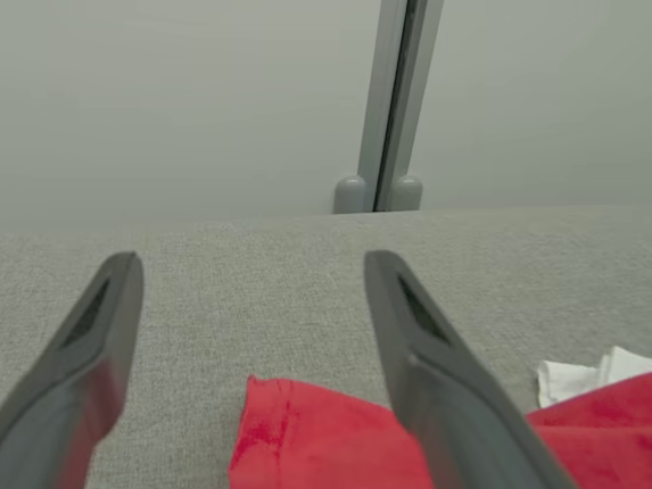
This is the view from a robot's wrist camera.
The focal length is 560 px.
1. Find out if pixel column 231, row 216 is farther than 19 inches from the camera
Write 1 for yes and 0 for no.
1
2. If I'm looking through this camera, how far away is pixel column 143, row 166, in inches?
~25.2 inches.
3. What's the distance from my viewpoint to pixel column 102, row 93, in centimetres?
~58.4 centimetres.
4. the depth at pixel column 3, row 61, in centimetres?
~54.2 centimetres.
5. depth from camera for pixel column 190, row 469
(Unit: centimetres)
~19.3 centimetres.
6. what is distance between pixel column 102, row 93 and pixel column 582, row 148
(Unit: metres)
~0.609 metres.
